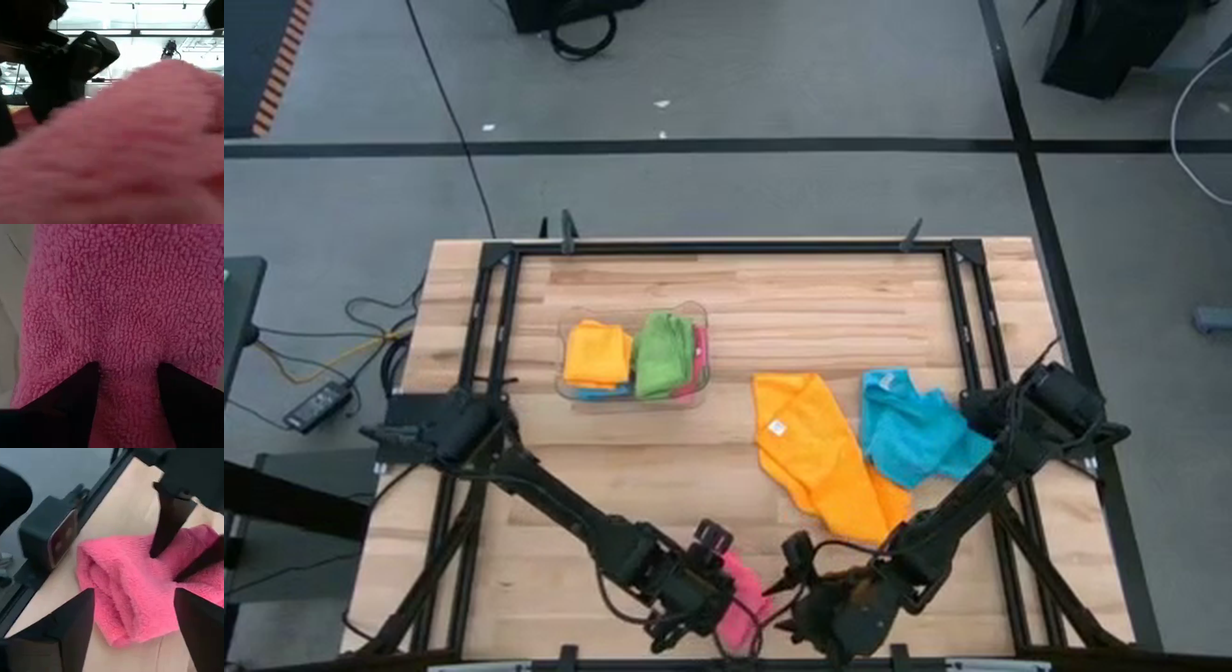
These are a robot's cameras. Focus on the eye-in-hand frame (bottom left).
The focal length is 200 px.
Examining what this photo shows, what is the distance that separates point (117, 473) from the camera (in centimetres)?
29.1

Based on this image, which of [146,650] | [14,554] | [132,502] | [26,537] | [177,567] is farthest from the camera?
[14,554]

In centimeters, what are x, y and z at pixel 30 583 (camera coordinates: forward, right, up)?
(17.8, -7.1, -2.0)

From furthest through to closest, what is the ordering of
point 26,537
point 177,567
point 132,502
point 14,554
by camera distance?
point 14,554 > point 132,502 > point 177,567 > point 26,537

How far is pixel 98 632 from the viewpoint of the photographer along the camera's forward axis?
172mm

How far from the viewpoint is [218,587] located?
0.615ft

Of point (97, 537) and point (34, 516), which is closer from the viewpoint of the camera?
point (34, 516)

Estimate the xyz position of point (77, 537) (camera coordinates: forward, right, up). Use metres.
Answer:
(0.217, -0.036, 0.024)

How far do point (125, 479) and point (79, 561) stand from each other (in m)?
0.157

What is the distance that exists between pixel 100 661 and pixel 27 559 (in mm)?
105

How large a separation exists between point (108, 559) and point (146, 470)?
19.6 centimetres

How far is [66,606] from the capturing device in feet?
0.265

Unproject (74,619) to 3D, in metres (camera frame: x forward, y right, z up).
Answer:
(0.073, -0.013, -0.021)

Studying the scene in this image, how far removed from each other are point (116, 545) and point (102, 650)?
0.095 m

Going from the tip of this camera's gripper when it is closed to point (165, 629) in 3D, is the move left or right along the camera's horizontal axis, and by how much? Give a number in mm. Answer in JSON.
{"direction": "right", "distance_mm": 30}

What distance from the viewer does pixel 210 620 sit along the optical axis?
7.4cm

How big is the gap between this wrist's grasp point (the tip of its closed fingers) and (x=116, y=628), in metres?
0.071

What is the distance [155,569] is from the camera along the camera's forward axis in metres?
0.204

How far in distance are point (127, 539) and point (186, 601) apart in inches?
4.89

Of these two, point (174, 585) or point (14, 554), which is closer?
point (174, 585)

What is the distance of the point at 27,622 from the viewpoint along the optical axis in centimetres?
16.4

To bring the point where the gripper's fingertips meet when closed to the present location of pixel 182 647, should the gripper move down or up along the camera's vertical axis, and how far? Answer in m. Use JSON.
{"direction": "down", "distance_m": 0.061}

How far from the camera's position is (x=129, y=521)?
0.808 feet

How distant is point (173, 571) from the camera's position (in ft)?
0.685

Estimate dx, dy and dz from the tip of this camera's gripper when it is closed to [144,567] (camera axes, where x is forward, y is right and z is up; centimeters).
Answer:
(9.0, 1.8, 1.2)

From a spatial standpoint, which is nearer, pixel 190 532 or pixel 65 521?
pixel 65 521

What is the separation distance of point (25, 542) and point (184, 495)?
0.449 ft
